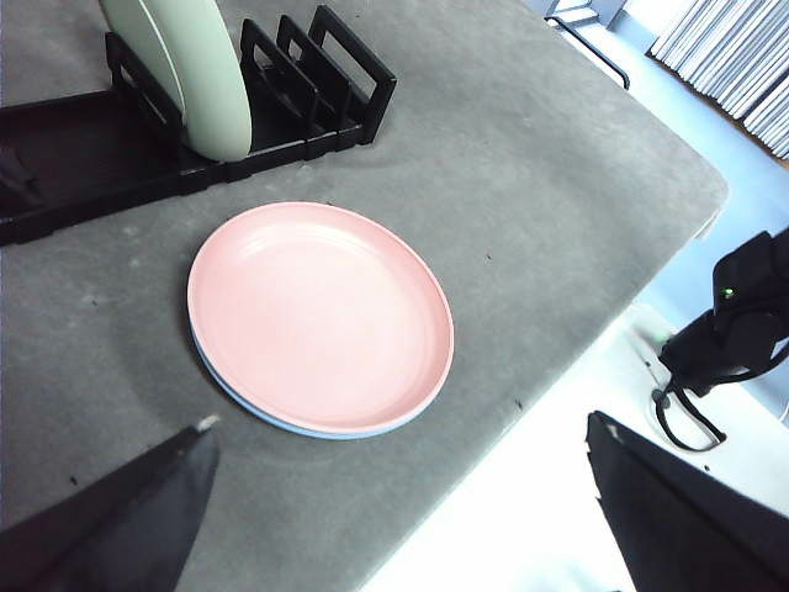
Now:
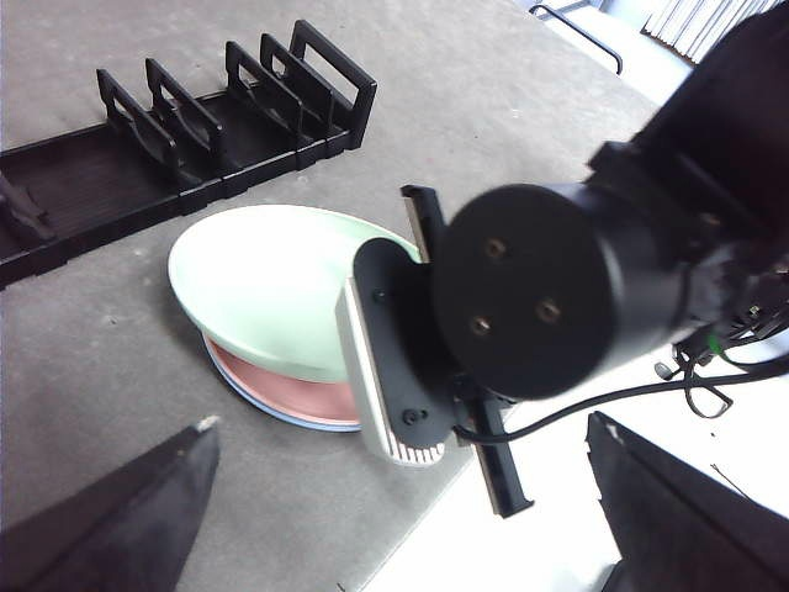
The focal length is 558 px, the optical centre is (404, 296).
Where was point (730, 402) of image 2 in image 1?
[723, 438]
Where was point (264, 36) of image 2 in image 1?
[283, 18]
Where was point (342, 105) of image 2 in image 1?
[358, 98]
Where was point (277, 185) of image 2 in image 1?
[281, 173]
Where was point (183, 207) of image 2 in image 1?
[181, 187]
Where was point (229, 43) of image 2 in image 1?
[247, 21]
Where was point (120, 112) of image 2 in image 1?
[126, 81]
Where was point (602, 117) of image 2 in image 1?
[612, 134]
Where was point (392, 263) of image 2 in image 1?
moved
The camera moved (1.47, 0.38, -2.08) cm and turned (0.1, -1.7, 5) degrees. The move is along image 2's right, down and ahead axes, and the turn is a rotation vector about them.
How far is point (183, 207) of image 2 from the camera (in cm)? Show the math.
Match in image 1: (181, 187)
Lens distortion: small
Corrected for the turn = (181, 187) rotated by (-0.1, 1.7, -5) degrees = (192, 208)
Parallax in x = 192 - 183 = 9 px, too small to triangulate
Estimated depth ≈ 48.8 cm
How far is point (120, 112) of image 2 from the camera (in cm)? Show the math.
Match in image 1: (126, 81)
Lens distortion: small
Corrected for the turn = (126, 81) rotated by (-0.1, 1.7, -5) degrees = (129, 109)
Parallax in x = 129 - 120 = 9 px, too small to triangulate
Estimated depth ≈ 50.2 cm
